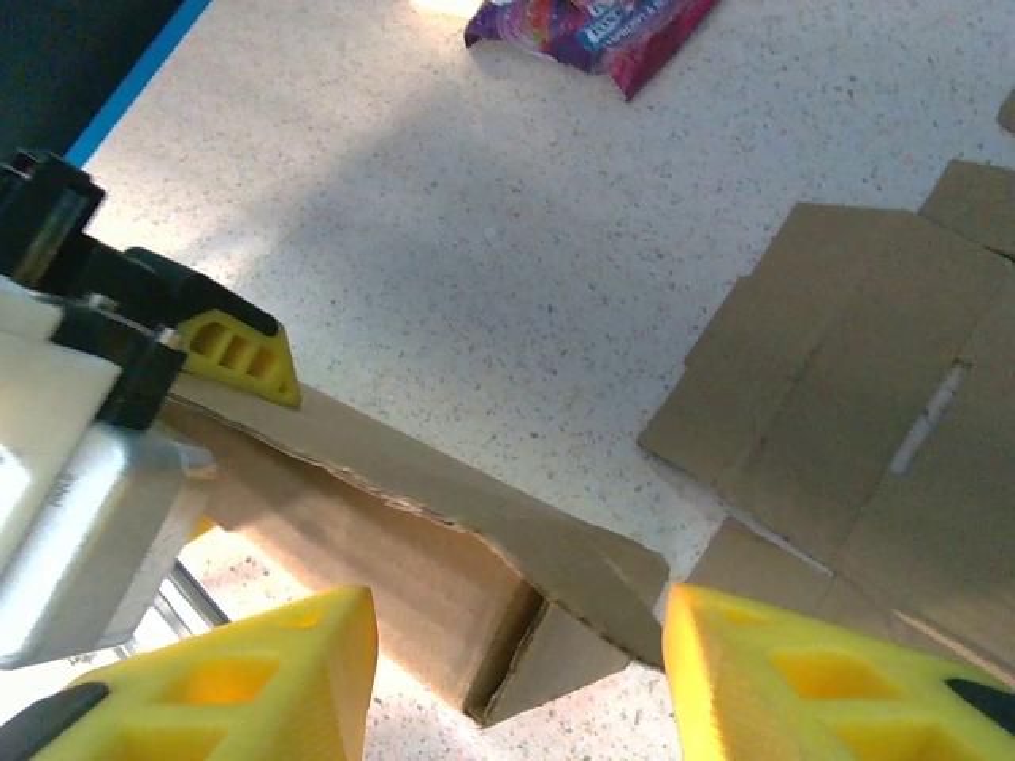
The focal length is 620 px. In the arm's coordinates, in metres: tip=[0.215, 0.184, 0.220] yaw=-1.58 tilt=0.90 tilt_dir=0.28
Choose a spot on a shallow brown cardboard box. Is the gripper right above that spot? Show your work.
Shallow brown cardboard box: pixel (513, 603)
Spot straight below the gripper: (678, 634)
Error right in the picture ≈ -0.017 m
Error up in the picture ≈ 0.006 m
Picture right, in the arm's axes = (cos(yaw), sin(yaw)) = (cos(-1.58), sin(-1.58)) = (-0.009, -1.000)
Picture up, in the arm's axes = (-sin(yaw), cos(yaw)) = (1.000, -0.009)
Move = error right * picture right + error up * picture up = -0.017 * (-0.009, -1.000) + 0.006 * (1.000, -0.009) = (0.006, 0.017) m
New position = tip + move = (0.215, 0.184) + (0.006, 0.017) = (0.221, 0.201) m
Distance to move = sqrt(0.006^2 + 0.017^2) = 0.018 m
Lined up (within 0.02 m)? 0.018 < 0.02, so yes
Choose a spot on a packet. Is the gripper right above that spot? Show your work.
Packet: pixel (625, 40)
Spot straight below the gripper: (678, 634)
Error right in the picture ≈ 0.009 m (measured in the arm's xy plane; from this camera angle, the point appears left of the landing spot)
Error up in the picture ≈ 0.329 m
Picture right, in the arm's axes = (cos(yaw), sin(yaw)) = (cos(-1.58), sin(-1.58)) = (-0.009, -1.000)
Picture up, in the arm's axes = (-sin(yaw), cos(yaw)) = (1.000, -0.009)
Move = error right * picture right + error up * picture up = 0.009 * (-0.009, -1.000) + 0.329 * (1.000, -0.009) = (0.329, -0.012) m
New position = tip + move = (0.215, 0.184) + (0.329, -0.012) = (0.544, 0.172) m
Distance to move = sqrt(0.329^2 + (-0.012)^2) = 0.329 m
Lined up (within 0.02 m)? 0.329 >= 0.02, so no
